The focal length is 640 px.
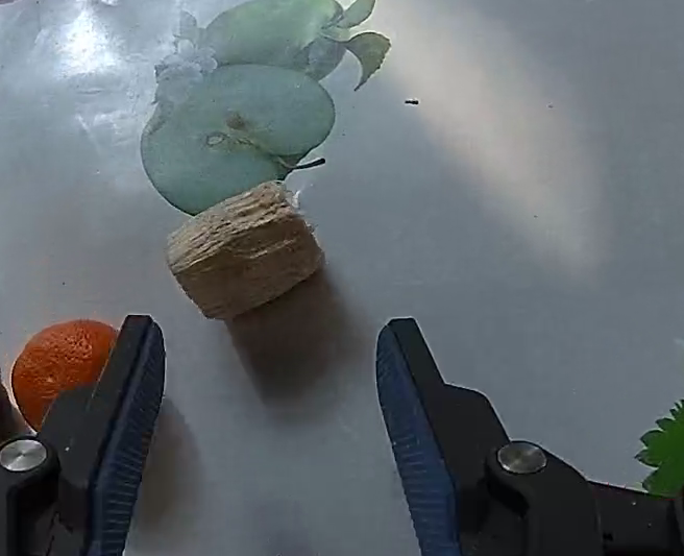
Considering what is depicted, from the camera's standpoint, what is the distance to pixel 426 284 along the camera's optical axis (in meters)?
0.15

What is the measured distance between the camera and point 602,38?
0.17 metres

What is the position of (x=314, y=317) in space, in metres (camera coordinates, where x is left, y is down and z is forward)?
(0.007, 0.010, 0.157)

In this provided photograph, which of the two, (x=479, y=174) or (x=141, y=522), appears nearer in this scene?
(x=141, y=522)

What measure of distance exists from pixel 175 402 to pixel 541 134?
0.12 metres

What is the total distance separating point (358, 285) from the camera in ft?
0.52

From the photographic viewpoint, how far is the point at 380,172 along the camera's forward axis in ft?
0.56

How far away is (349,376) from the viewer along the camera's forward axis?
14.9 centimetres

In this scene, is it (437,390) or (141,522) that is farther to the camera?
(141,522)

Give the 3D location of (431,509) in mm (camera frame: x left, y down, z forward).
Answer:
(-13, 33, 87)

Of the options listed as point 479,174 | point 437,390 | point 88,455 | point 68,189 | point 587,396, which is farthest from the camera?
point 68,189

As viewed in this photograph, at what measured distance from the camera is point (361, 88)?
0.604 feet

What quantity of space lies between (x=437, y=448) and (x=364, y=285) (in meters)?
0.07

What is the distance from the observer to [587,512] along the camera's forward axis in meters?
0.07

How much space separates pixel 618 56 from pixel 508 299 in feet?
0.28

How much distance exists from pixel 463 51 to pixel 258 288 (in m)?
0.10

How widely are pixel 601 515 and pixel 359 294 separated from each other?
0.296 feet

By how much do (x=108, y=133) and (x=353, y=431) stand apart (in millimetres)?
125

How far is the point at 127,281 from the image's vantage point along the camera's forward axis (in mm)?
170

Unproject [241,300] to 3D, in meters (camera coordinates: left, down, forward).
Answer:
(0.024, 0.006, 0.152)

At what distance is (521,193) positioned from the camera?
0.526ft

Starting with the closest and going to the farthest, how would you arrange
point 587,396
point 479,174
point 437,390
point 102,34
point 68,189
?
1. point 437,390
2. point 587,396
3. point 479,174
4. point 68,189
5. point 102,34
